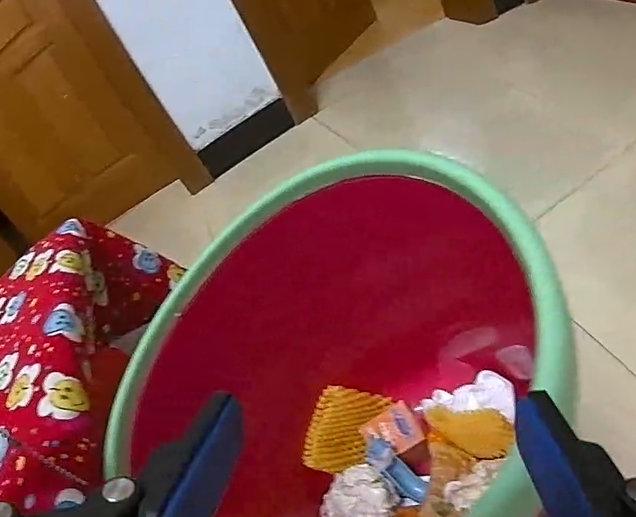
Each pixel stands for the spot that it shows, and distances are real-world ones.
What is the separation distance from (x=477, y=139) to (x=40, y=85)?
59.27 inches

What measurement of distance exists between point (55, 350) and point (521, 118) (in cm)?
119.8

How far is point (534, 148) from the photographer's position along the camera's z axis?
3.320ft

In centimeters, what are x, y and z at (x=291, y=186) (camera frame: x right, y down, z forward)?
(-1.7, -4.4, 28.0)

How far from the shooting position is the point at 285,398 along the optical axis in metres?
0.35

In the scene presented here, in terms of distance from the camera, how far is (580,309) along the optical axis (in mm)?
689

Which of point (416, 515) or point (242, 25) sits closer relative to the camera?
point (416, 515)

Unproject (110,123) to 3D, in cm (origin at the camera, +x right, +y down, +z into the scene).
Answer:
(-77.8, -50.0, 153.2)

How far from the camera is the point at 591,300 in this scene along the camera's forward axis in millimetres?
689

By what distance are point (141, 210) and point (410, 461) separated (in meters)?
1.61

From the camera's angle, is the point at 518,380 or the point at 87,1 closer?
the point at 518,380

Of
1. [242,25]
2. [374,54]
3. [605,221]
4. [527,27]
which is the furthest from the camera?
[374,54]

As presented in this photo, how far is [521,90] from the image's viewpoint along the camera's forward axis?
120.4 centimetres

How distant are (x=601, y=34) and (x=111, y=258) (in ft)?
5.43

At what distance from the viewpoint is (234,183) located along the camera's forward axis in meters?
1.51

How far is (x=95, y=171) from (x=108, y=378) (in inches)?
62.69

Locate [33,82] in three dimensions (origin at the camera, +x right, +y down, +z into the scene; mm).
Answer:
(-1063, -644, 1364)

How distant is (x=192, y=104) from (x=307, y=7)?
73.7cm

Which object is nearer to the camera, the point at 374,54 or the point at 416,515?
the point at 416,515

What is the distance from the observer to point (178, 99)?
4.594ft

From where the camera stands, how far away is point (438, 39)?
1.67m

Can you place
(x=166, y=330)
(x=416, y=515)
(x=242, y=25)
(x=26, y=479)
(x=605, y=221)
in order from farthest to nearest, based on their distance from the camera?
(x=242, y=25) > (x=605, y=221) > (x=416, y=515) > (x=166, y=330) > (x=26, y=479)

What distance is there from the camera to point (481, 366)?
35.5 cm
